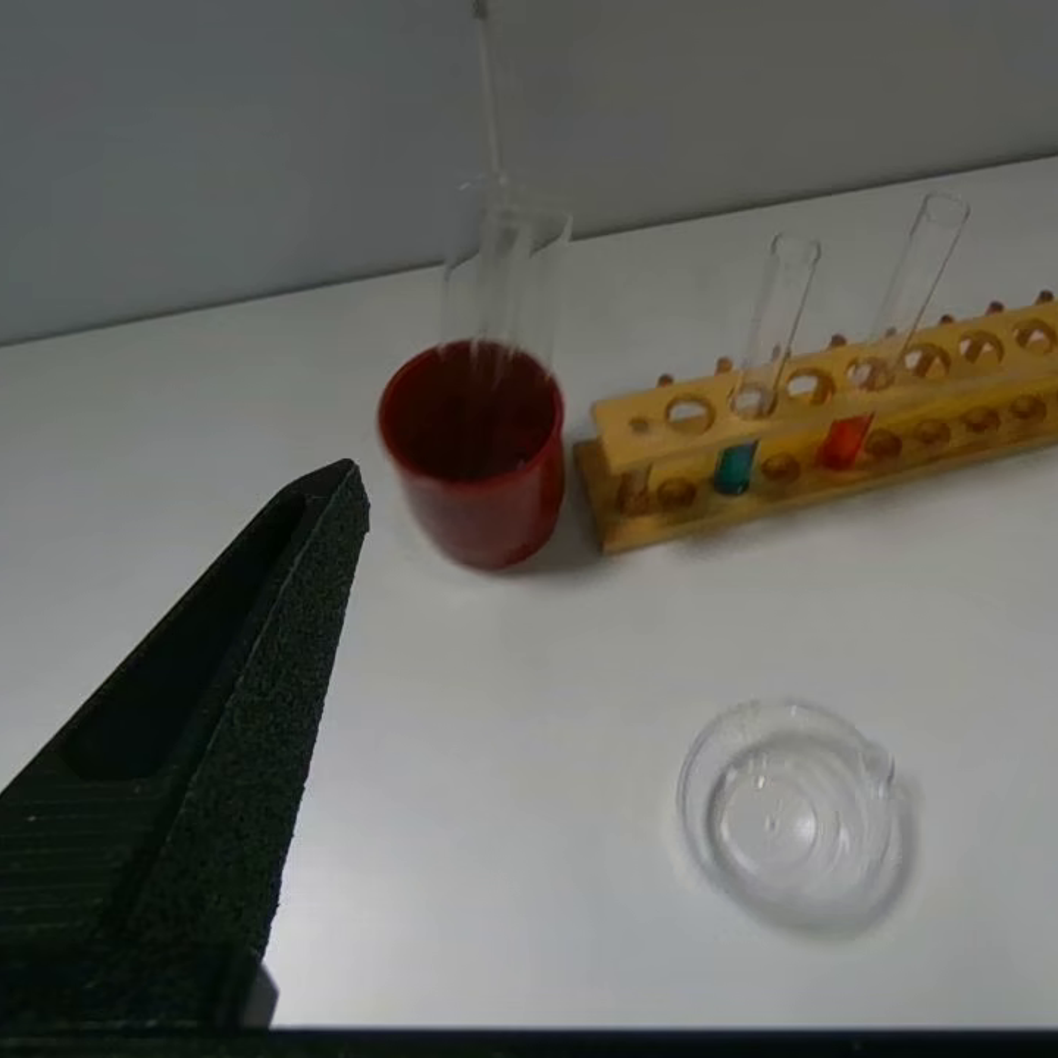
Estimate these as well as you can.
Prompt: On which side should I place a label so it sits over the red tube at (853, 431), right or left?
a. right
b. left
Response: a

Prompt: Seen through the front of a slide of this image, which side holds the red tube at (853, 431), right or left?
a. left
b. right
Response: b

